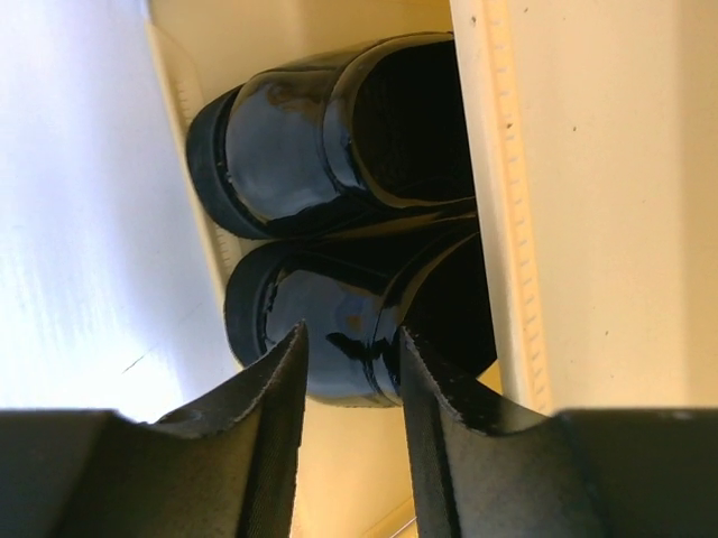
> Which one is more distant from the lens: the point at x=210, y=129 or the point at x=269, y=516?
the point at x=210, y=129
> How distant is the point at x=210, y=129 from the point at x=287, y=155? In millimeters, please.
about 54 mm
> depth of the point at x=311, y=350 relative to the point at x=509, y=44, how much more
In millimeters, please.
about 89 mm
> the depth at the point at x=38, y=321? In millimeters, please.
about 174 mm
> I'd like to know the distance between the point at x=311, y=350 and the point at x=509, y=44. In millimeters, please.
about 125 mm
> Which object has the greater depth, the point at x=287, y=155 or the point at x=57, y=251?
the point at x=57, y=251
